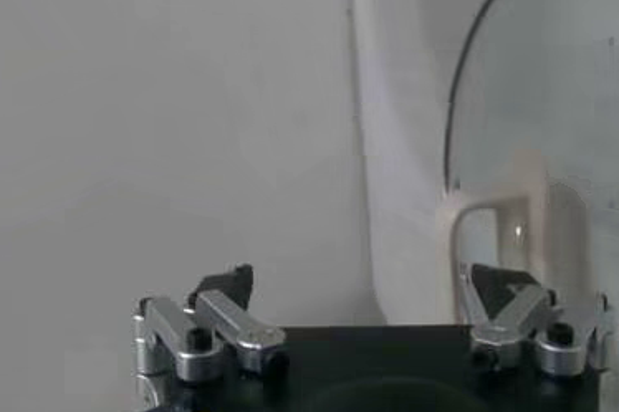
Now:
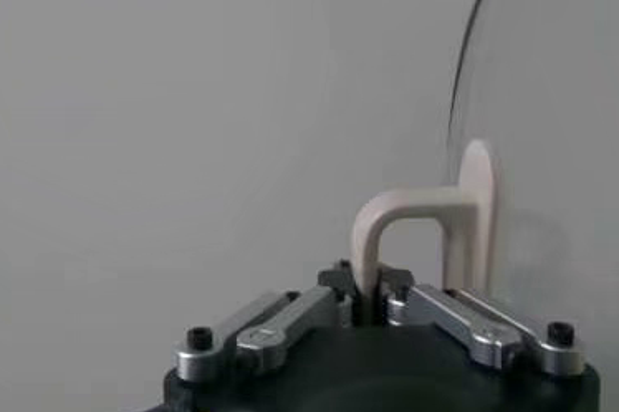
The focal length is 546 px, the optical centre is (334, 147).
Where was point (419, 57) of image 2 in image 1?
[65, 40]
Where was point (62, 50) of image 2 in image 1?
out of view
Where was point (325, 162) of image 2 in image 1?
out of view
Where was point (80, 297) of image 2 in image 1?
out of view
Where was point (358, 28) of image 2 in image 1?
out of view
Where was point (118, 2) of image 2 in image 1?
out of view
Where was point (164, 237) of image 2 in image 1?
out of view
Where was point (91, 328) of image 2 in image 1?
out of view
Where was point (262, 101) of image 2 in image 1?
out of view
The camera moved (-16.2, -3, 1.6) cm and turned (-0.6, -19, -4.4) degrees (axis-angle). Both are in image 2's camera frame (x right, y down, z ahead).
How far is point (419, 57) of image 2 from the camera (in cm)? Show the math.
Same point in image 1: (65, 40)
Lens distortion: small
Corrected for the turn = (65, 40) rotated by (0.6, 19, 4.4) degrees = (272, 32)
Parallax in x = 272 - 419 = -147 px
Pixels from centre = 272 - 334 = -62 px
Depth = (focal length * move right - pixels from centre * move ahead) / parallax = (546 * (-16.2) - (-62) * 1.6) / (-147) = (-8845.2 - (-99.2)) / (-147) = -8746 / (-147) = 59.5 cm
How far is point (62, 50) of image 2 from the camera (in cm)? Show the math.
Same point in image 1: out of view, so can't triangulate
Depth by eye: about 62.1 cm
